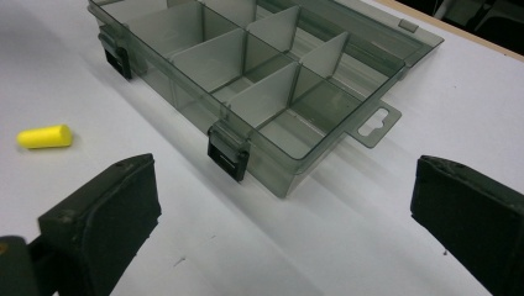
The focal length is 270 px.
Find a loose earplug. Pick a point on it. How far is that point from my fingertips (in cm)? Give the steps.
Where the fingertips would meet: at (282, 163), depth ≈ 11.2 cm
Loose earplug: at (45, 137), depth ≈ 14.9 cm
Forward = object depth − fingertip depth = 14.9 − 11.2 = 3.7 cm
Right of the fingertips ≈ -13.0 cm
Down from the fingertips ≈ -1.2 cm
Straight-line distance = √(forward² + right² + down²) = √(3.7² + (-13.0)² + (-1.2)²) = 13.6 cm
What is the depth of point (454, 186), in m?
0.069
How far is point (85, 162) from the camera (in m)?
0.155
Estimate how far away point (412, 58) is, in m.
0.266
